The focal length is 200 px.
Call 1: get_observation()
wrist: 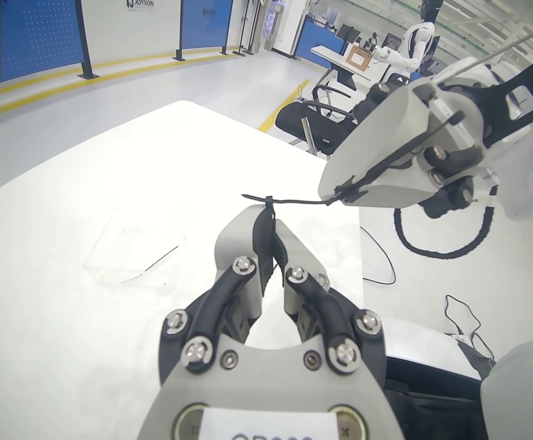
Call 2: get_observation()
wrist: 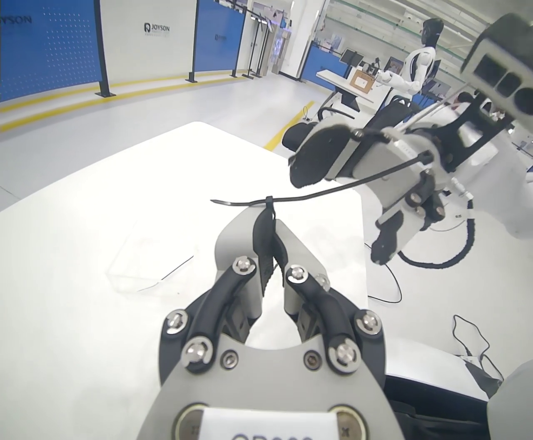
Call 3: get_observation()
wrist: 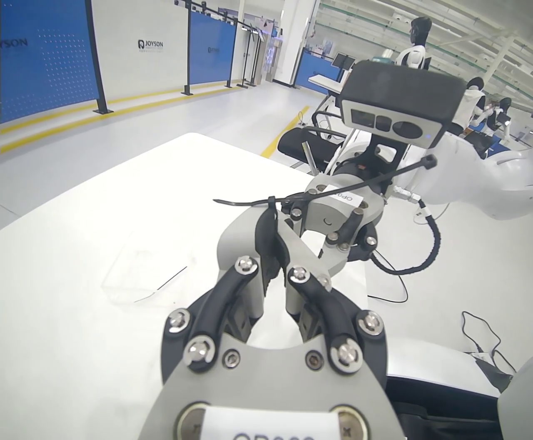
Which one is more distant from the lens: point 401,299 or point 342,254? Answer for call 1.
Point 401,299 is deeper.
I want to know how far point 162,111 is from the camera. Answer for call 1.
Approximately 51.9 cm.
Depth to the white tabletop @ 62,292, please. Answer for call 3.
The depth is 24.0 cm.
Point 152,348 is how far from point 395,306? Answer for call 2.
Looks like 134.8 cm.
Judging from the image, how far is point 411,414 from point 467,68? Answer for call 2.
Approximately 84.2 cm.
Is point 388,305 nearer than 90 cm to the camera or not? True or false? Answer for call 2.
false
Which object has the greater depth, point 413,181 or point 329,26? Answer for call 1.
Point 329,26, I'd say.
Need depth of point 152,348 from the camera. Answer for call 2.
Somewhere near 22.0 cm.
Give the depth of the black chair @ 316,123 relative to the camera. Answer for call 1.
I'd say 116.0 cm.
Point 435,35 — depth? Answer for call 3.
Point 435,35 sits about 390.6 cm away.
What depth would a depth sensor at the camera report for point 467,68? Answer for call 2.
Estimated at 11.5 cm.
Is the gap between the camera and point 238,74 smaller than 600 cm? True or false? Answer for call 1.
true
